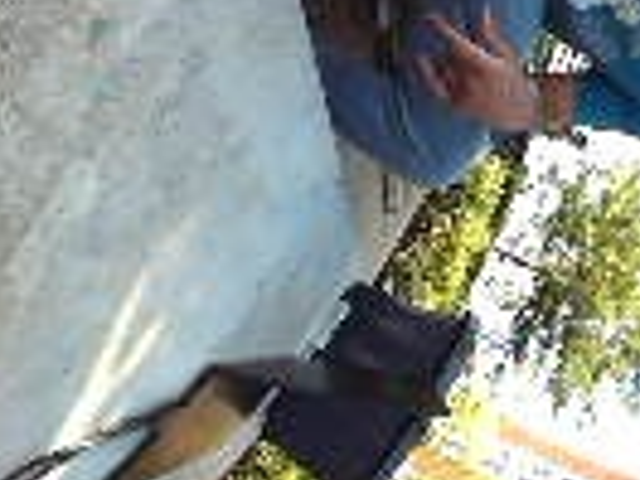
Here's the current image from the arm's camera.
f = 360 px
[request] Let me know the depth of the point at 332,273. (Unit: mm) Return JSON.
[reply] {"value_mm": 684}
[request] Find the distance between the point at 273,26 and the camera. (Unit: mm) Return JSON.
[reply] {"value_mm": 210}
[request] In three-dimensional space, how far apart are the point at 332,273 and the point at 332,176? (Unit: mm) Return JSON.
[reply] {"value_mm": 279}
